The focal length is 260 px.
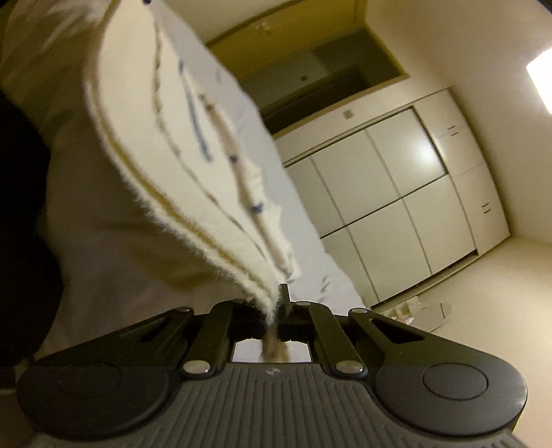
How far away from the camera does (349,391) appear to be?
49 millimetres

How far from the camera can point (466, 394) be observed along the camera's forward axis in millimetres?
39

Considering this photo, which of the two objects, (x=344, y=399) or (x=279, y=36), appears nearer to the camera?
(x=344, y=399)

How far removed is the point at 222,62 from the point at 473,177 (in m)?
2.812

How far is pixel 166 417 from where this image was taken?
3.9cm

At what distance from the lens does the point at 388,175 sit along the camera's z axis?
7.623 feet

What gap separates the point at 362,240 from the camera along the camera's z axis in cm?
240.3

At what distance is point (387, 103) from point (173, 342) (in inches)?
111.51

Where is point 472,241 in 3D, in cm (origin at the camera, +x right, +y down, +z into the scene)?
(206.1, 6.3, 215.9)

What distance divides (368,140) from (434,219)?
1.034 meters

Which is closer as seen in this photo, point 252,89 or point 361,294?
point 361,294

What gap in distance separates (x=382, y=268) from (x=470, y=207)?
1.189 metres

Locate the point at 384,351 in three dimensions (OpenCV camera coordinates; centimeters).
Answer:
(2.9, 3.2, 6.1)

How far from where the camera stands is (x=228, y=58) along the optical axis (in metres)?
1.986

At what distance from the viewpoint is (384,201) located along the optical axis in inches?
92.32

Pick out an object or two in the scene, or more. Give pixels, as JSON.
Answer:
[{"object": "fuzzy cream garment", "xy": [165, 145]}]

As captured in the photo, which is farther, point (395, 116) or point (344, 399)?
point (395, 116)

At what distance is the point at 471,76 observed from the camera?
5.350 ft
